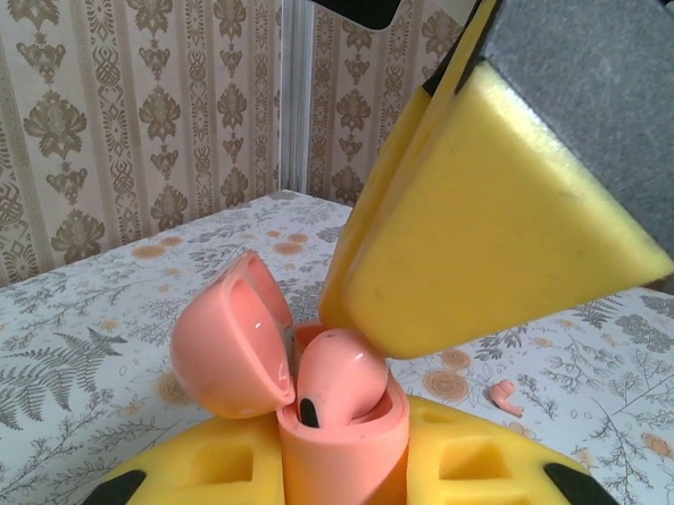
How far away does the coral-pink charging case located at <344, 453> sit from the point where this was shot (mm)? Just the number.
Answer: 64
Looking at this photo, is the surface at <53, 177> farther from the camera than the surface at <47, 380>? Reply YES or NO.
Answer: YES
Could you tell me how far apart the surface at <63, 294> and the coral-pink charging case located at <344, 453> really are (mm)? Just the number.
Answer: 500
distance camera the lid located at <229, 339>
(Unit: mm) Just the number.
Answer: 66
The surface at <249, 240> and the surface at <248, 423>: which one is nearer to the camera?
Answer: surface at <248, 423>
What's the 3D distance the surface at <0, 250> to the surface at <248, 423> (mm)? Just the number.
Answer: 528
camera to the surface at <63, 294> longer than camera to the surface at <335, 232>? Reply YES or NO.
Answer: NO
